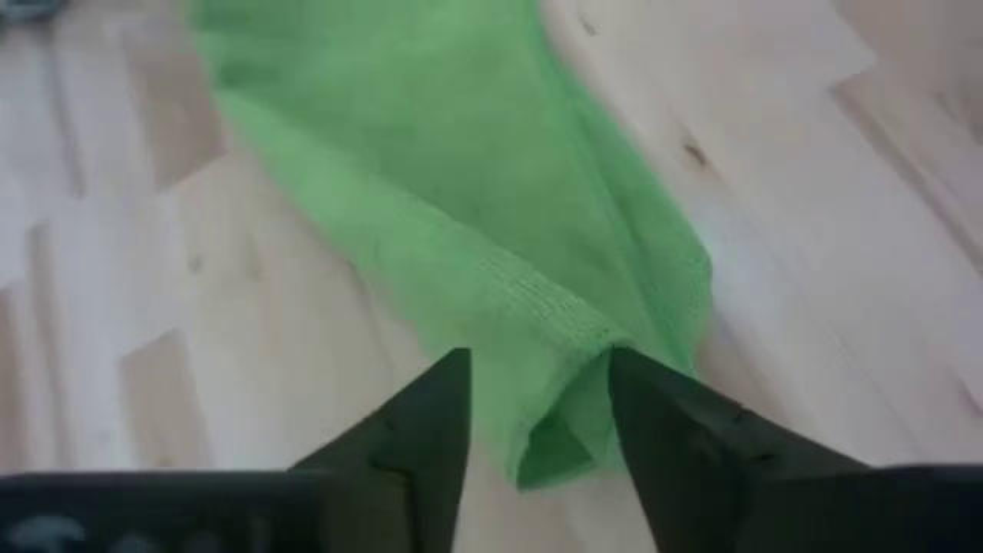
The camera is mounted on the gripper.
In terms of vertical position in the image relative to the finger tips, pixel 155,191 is further up.
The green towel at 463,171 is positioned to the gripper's left.
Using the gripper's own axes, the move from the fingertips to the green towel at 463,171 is 23 mm left, 25 mm up and 112 mm forward.
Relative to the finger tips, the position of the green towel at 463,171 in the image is higher.
